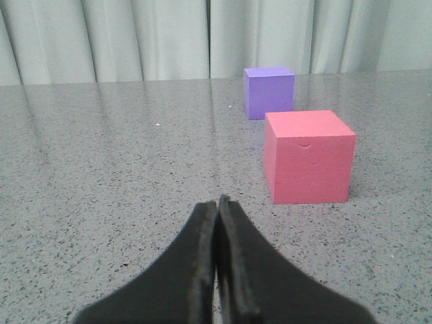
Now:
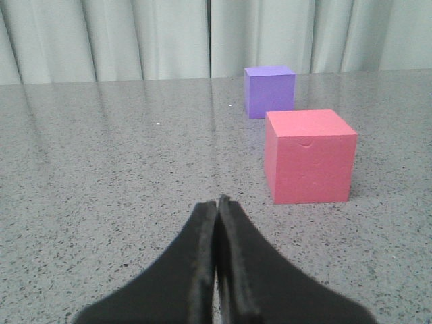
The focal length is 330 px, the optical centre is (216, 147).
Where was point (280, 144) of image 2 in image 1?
[279, 145]
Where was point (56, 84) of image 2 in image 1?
[56, 84]
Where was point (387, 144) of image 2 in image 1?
[385, 144]
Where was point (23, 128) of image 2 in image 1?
[23, 129]
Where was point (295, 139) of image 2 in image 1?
[294, 140]
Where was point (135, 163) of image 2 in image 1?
[135, 163]
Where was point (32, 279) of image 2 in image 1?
[32, 279]
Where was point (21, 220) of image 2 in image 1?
[22, 220]
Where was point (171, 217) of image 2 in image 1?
[170, 217]
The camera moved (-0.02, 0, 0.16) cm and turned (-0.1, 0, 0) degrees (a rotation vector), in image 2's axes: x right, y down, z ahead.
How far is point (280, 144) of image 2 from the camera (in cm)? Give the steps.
Match in image 1: (279, 145)
Lens distortion: small
Without the rotation = (279, 145) rotated by (0.1, 0, 0) degrees = (279, 144)
Shift in x = 279 - 280 = -1 px, too small to triangulate
Estimated depth ≈ 24.8 cm
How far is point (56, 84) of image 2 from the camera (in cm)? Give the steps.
Match in image 1: (56, 84)
Lens distortion: small
Without the rotation = (56, 84) rotated by (0.1, 0, 0) degrees = (56, 83)
Shift in y = 83 - 84 = -1 px, too small to triangulate
Estimated depth ≈ 69.2 cm
